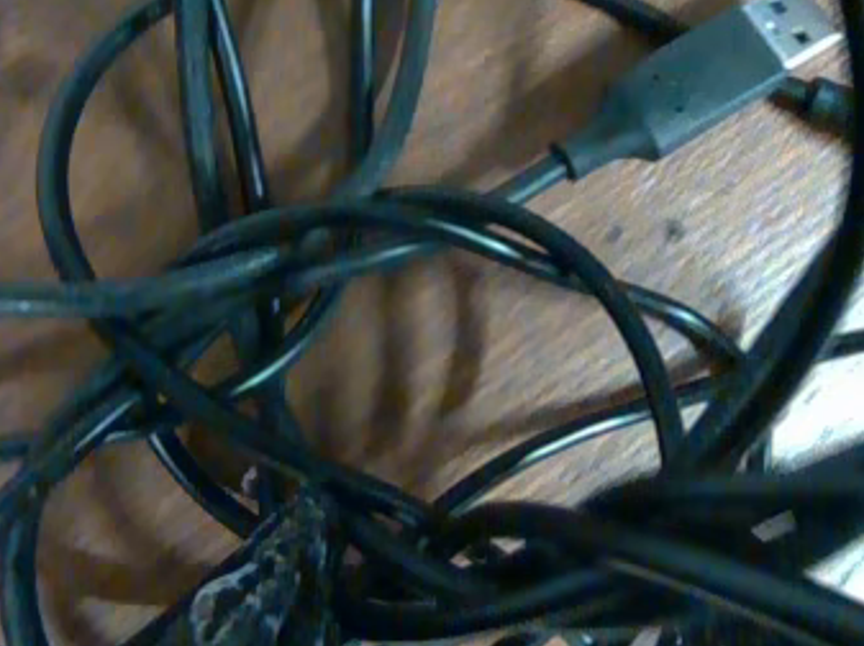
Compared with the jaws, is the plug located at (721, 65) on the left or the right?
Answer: right
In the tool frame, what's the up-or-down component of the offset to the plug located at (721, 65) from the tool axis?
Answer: up: 4 cm
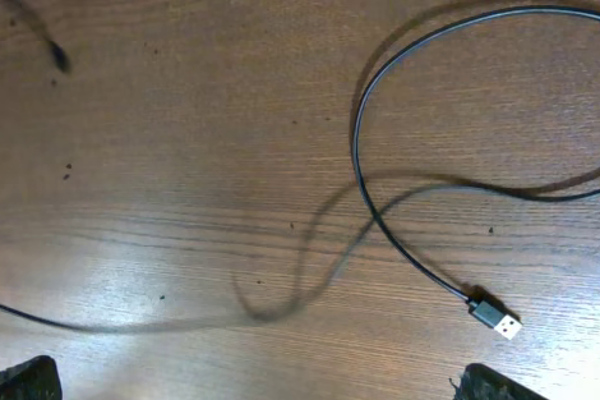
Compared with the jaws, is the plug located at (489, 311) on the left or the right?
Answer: right
